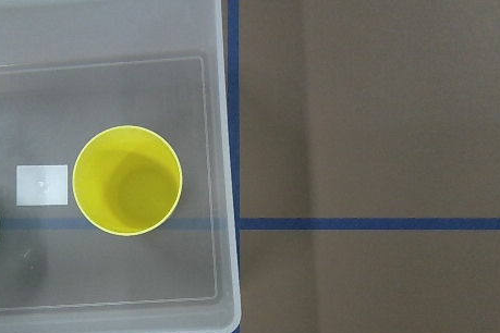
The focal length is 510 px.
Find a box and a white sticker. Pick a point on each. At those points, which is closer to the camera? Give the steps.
Box: at (224, 137), depth ≈ 33.5 cm
White sticker: at (41, 186), depth ≈ 43.7 cm
Compare the depths: 33.5 < 43.7
Answer: box
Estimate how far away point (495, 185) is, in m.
0.42
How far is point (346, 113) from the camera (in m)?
0.43
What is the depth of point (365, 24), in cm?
42.8
